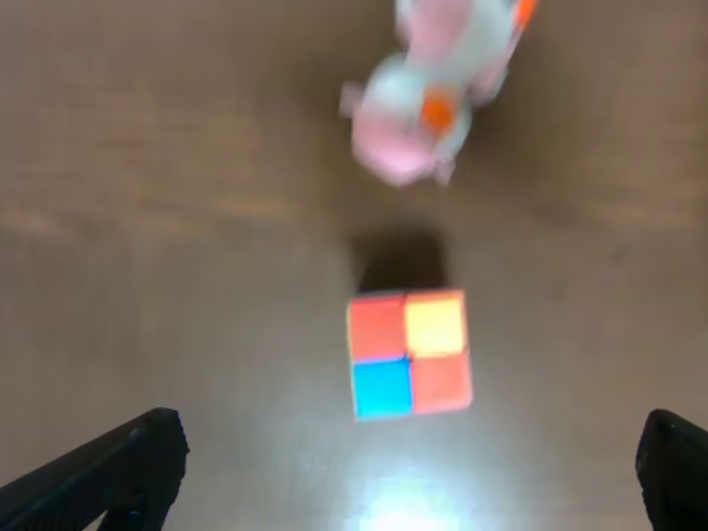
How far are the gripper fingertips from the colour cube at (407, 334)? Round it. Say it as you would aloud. eleven centimetres
